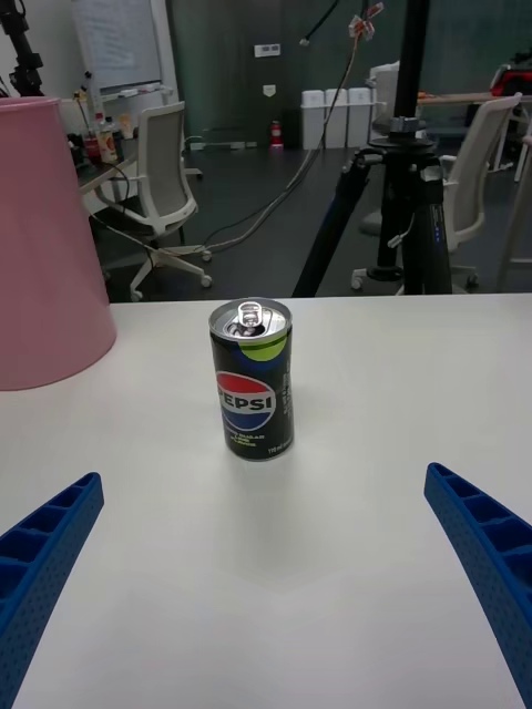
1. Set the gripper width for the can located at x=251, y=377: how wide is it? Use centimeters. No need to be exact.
approx. 5 cm
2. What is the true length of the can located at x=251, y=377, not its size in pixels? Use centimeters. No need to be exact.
approx. 11 cm
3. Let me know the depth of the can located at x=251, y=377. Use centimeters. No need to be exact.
approx. 27 cm
